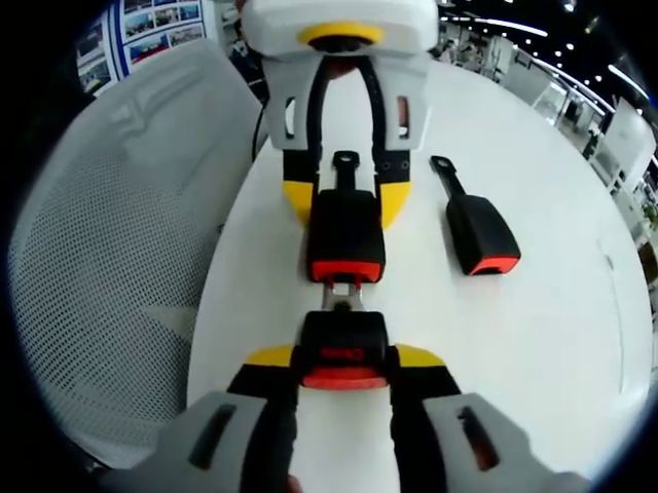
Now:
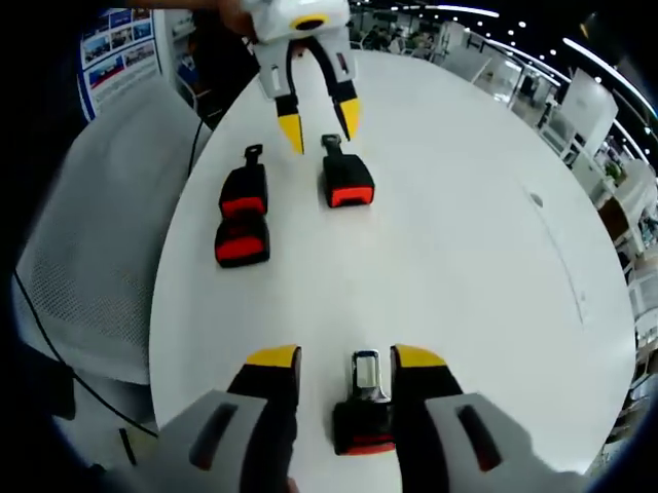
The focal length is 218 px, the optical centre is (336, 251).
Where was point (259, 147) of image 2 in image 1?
[354, 156]
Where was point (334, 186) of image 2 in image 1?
[484, 254]
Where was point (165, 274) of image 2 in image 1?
[207, 340]
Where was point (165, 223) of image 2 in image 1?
[205, 245]
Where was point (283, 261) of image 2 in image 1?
hidden
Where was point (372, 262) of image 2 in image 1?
[505, 358]
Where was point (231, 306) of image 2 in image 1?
[327, 417]
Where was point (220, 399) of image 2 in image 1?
on the gripper
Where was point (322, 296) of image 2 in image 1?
hidden
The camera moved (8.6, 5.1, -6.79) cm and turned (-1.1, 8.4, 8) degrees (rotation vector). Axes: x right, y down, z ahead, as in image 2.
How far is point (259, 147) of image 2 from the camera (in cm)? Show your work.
Same point in image 1: (354, 156)
Lens distortion: too large to triangulate
Depth by eye ~ 28.7 cm
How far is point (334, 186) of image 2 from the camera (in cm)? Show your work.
Same point in image 1: (484, 254)
Lens distortion: too large to triangulate
Depth by eye ~ 21.0 cm
